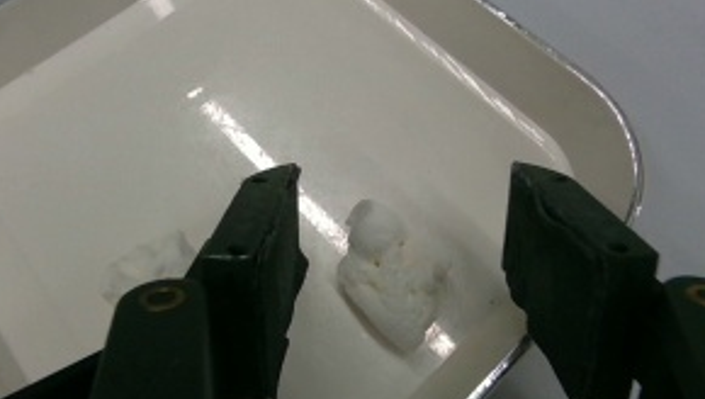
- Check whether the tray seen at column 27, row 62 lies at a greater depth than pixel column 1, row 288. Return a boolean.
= True
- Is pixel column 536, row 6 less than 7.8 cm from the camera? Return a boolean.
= False
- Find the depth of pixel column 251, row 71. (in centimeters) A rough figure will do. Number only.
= 15
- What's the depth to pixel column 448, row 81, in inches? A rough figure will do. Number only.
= 6
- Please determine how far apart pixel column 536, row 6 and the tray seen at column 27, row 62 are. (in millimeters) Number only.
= 149
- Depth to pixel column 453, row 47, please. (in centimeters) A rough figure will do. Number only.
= 14
